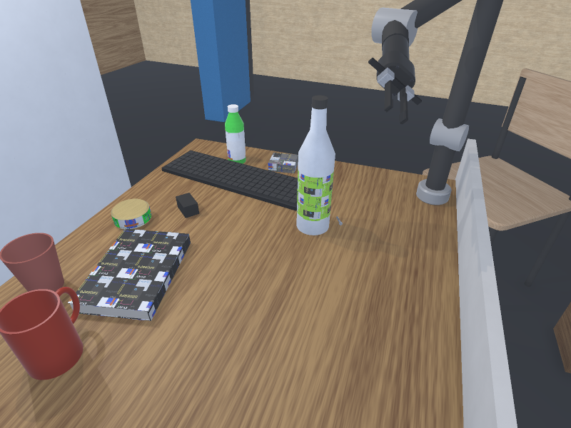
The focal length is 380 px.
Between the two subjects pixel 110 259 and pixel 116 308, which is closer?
pixel 116 308

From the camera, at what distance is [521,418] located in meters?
1.219

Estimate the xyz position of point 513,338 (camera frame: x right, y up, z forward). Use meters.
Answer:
(0.893, -0.488, 1.469)

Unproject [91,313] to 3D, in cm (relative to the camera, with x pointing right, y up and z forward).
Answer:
(-34.4, -17.7, 66.6)

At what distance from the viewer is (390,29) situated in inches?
26.27

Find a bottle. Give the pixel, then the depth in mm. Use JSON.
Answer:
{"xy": [235, 135], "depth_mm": 1071}

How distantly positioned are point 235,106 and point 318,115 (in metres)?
0.406

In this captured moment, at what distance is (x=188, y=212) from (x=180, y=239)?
11.7 centimetres

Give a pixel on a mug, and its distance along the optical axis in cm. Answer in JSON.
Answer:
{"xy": [46, 339], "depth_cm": 52.8}

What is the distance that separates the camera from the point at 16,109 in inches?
40.67

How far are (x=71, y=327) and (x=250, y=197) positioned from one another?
0.515m

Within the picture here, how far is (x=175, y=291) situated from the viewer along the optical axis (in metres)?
0.711

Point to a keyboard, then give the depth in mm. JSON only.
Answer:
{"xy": [237, 178], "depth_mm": 1024}

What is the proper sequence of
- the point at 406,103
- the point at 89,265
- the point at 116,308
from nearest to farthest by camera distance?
the point at 406,103 < the point at 116,308 < the point at 89,265

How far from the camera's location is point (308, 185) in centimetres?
77.8

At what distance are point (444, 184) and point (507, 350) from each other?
88.9 centimetres

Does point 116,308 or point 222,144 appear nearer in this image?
point 116,308

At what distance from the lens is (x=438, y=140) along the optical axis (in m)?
0.872

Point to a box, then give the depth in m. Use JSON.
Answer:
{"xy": [283, 162], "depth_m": 1.078}

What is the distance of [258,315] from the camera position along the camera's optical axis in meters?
0.665

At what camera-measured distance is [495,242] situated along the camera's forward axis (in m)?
1.949
